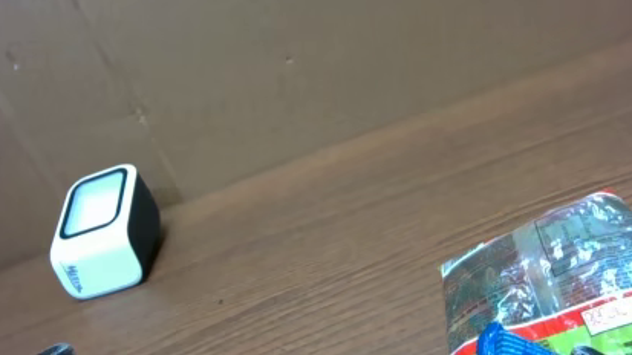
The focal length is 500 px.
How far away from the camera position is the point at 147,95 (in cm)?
59.4

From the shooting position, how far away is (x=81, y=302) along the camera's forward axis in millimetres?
513

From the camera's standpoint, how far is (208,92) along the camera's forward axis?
0.598 meters

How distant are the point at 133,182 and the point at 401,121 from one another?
325mm

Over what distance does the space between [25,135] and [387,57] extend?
448mm

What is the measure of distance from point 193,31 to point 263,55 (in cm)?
8.3

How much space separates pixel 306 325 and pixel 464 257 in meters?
0.127

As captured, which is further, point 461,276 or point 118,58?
point 118,58

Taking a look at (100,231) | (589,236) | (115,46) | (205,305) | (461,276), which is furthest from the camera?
(115,46)

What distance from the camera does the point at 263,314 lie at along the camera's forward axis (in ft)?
1.301

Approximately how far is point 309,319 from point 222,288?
109 mm

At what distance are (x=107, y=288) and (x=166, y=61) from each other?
0.856 ft

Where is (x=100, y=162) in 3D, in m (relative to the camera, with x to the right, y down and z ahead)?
(-0.271, -0.018, 0.624)

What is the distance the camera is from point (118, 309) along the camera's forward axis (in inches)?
18.76

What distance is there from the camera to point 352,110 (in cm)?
61.9

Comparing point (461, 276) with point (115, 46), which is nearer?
point (461, 276)

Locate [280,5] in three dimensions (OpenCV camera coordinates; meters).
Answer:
(-0.039, -0.192, 0.561)

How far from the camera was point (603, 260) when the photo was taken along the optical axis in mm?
256

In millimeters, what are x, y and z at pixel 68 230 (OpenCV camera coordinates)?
(-256, 55, 512)

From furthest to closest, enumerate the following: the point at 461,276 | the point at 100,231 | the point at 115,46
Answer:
the point at 115,46, the point at 100,231, the point at 461,276

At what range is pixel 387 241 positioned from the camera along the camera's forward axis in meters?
0.423

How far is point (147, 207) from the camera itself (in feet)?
1.809

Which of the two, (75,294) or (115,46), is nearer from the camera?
(75,294)
